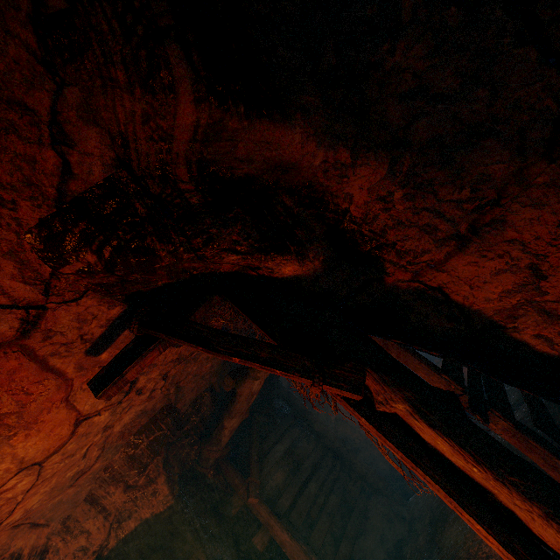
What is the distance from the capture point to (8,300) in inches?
68.5

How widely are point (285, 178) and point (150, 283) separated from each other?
1.37m

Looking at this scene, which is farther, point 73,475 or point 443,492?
point 73,475

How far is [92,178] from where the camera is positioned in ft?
5.43

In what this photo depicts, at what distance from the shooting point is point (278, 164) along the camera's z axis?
2.04 metres

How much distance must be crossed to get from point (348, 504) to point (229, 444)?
3142 millimetres

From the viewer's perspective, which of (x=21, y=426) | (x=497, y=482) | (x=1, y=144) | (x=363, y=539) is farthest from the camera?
(x=363, y=539)

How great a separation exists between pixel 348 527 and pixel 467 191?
6.79 metres

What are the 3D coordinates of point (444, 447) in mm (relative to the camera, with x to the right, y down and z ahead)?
(1013, 1029, 1720)

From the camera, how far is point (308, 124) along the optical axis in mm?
1785

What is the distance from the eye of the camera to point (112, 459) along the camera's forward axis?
4.05 m

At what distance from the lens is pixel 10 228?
1.52 meters

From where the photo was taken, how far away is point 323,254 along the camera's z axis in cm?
221

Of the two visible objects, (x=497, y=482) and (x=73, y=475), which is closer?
(x=497, y=482)

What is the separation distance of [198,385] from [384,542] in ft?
17.2

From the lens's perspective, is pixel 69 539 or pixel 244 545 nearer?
pixel 69 539

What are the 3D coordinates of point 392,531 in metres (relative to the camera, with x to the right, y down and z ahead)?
(2.36, 5.29, 5.88)

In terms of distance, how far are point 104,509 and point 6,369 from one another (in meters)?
3.72

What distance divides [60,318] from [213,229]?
1.30m

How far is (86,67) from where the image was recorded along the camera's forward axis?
1.26 m

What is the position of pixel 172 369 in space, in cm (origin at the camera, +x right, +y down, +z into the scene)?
(-146, 122, 382)

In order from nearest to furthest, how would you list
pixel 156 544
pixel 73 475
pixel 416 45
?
pixel 416 45
pixel 73 475
pixel 156 544

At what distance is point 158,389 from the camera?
3906 mm
